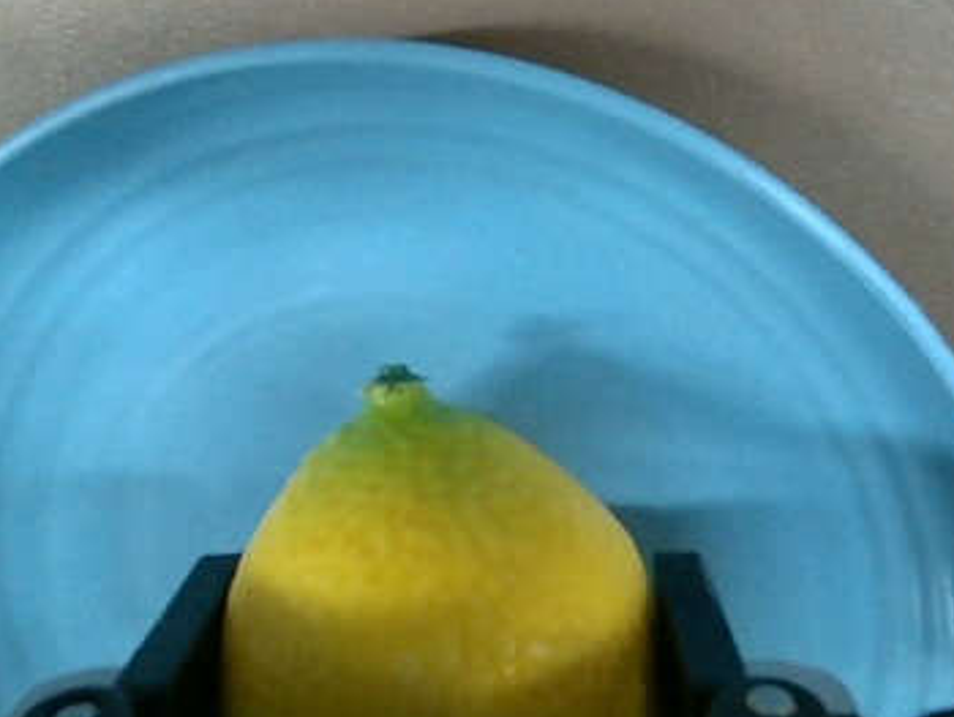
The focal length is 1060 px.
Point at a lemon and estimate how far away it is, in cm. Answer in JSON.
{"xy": [440, 693], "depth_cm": 11.2}
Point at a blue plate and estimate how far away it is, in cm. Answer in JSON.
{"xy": [88, 366], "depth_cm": 17.6}
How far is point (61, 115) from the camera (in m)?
0.149
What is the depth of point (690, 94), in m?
0.161
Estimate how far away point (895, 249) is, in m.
0.161
